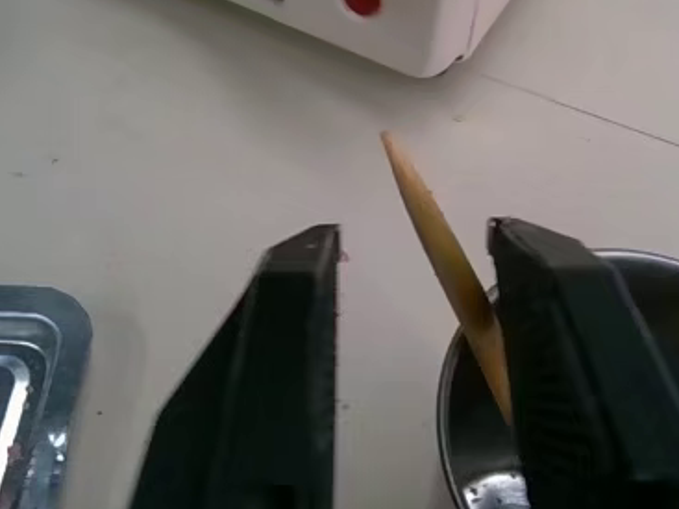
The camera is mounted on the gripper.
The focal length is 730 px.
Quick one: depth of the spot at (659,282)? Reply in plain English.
Looking through the camera, the spot at (659,282) is about 142 millimetres away.
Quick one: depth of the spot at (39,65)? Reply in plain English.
Looking through the camera, the spot at (39,65) is about 270 millimetres away.
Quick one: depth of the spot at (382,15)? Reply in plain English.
Looking through the camera, the spot at (382,15) is about 224 millimetres away.
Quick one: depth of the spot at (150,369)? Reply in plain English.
Looking through the camera, the spot at (150,369) is about 200 millimetres away.
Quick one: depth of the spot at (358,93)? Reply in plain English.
Looking through the camera, the spot at (358,93) is about 265 millimetres away.
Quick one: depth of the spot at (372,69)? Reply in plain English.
Looking through the camera, the spot at (372,69) is about 271 millimetres away.
